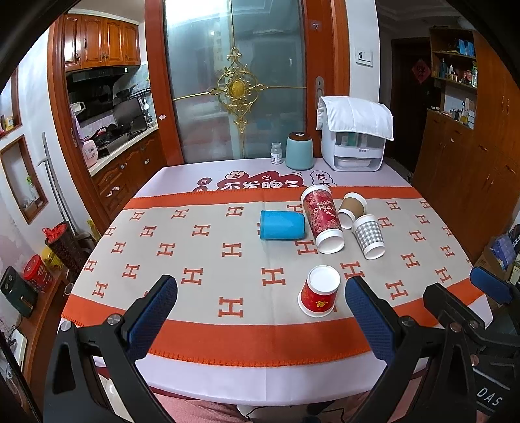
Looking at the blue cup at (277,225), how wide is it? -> 6.6cm
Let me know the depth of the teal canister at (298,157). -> 75.0cm
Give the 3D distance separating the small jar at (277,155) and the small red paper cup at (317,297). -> 65.5cm
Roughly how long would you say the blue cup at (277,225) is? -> 10.2cm
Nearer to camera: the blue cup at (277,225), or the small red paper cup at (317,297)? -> the small red paper cup
